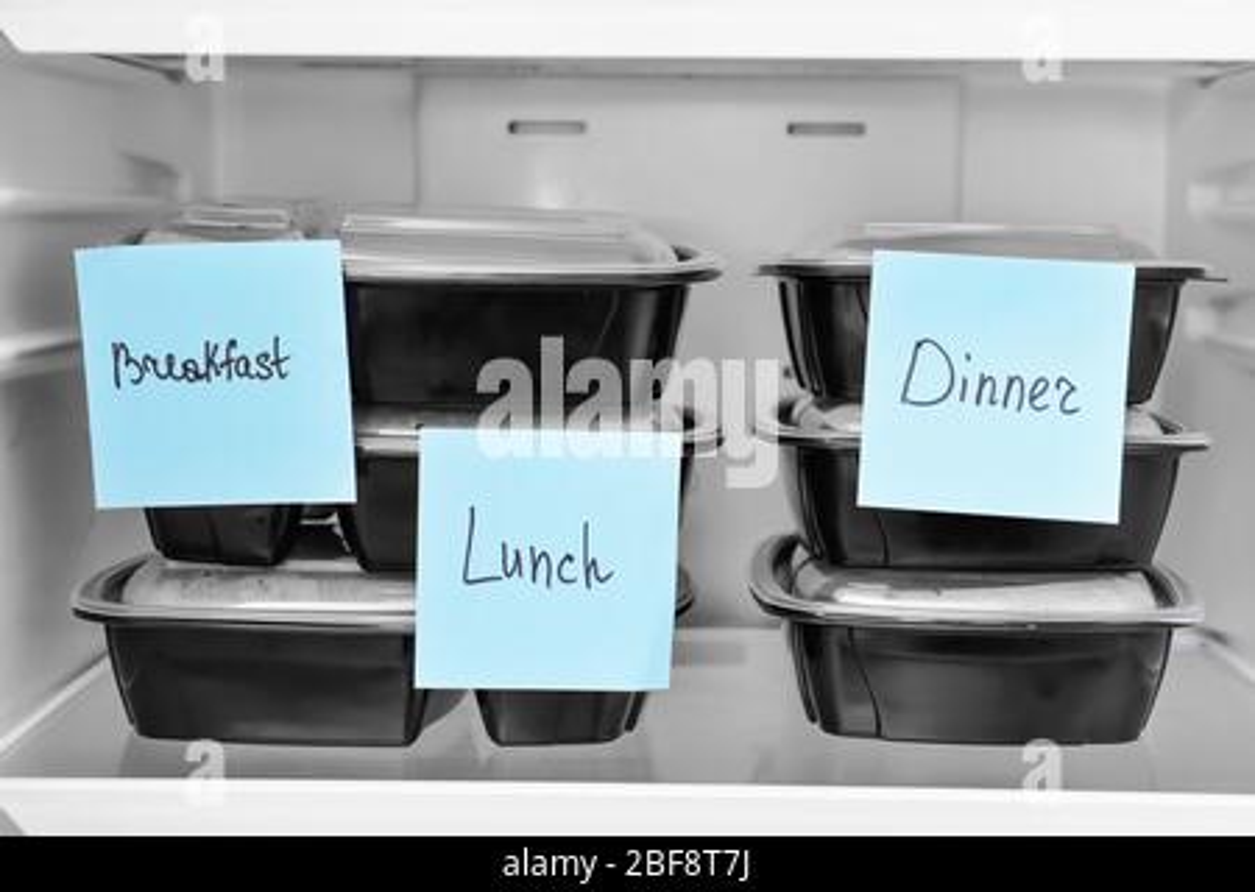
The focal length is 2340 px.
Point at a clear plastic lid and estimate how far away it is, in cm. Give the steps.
Position in the image: (260, 595)
Opposite edges: (76, 595), (690, 600)
Size in pixels = √((690 - 76)² + (600 - 595)²) = 614 px
True size ≈ 19.2 cm
Distance = focal length × true size / size in pixels = 2340 × 19.2 / 614 = 73.2 cm
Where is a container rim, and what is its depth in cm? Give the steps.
Position in the image: (355, 617)
Opposite edges: (71, 606), (690, 606)
Size in pixels = 690 - 71 = 619 px
True size ≈ 19.6 cm
Distance = focal length × true size / size in pixels = 2340 × 19.6 / 619 = 74.1 cm
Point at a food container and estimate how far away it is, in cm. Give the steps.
Position in the image: (974, 650)
Opposite edges: (762, 606), (1164, 662)
Size in pixels = √((1164 - 762)² + (662 - 606)²) = 406 px
True size ≈ 12.6 cm
Distance = focal length × true size / size in pixels = 2340 × 12.6 / 406 = 72.6 cm
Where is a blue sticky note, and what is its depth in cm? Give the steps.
Position in the image: (216, 374)
Opposite edges: (76, 260), (355, 486)
Size in pixels = √((355 - 76)² + (486 - 260)²) = 359 px
True size ≈ 10.9 cm
Distance = focal length × true size / size in pixels = 2340 × 10.9 / 359 = 71.0 cm
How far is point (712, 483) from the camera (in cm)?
91.4
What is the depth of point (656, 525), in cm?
71.4
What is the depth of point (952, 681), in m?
0.729
